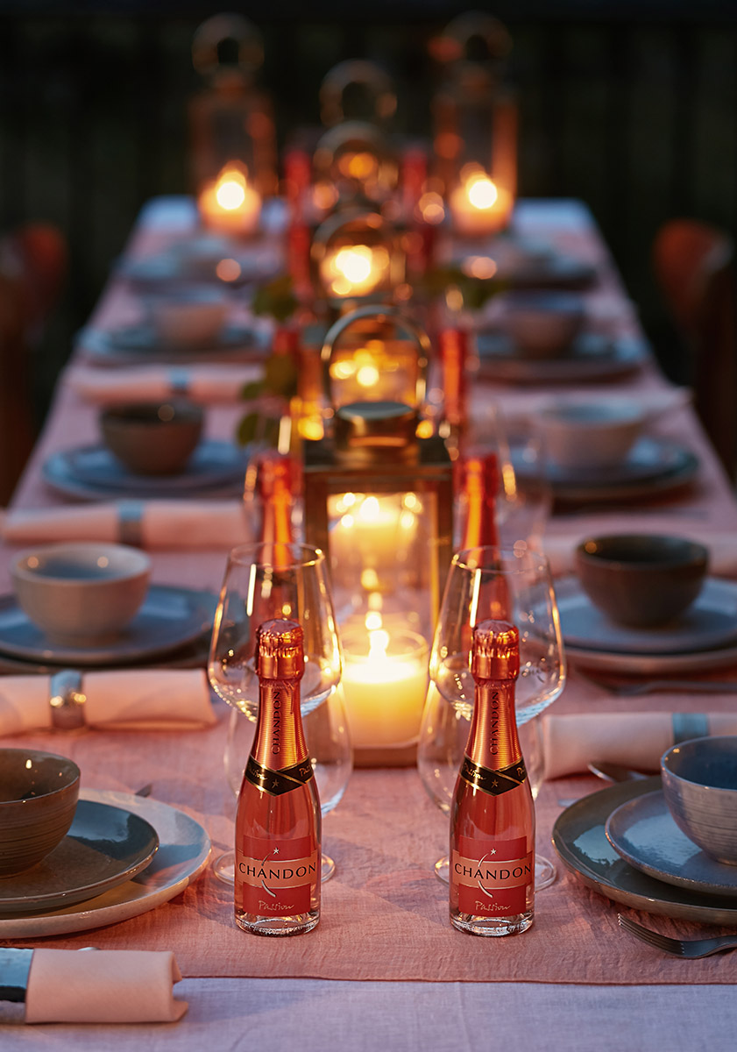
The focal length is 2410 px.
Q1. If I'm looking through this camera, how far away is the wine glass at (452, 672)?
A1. 1.73 m

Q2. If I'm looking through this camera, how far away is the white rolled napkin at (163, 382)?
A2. 2.92 m

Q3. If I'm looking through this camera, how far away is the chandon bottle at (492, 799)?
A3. 1.62 m

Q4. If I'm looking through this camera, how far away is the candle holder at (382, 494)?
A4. 1.94 m

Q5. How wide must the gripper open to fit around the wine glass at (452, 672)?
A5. 0.10 m

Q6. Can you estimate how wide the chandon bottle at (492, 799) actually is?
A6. 0.05 m

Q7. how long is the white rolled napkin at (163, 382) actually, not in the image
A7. 0.23 m

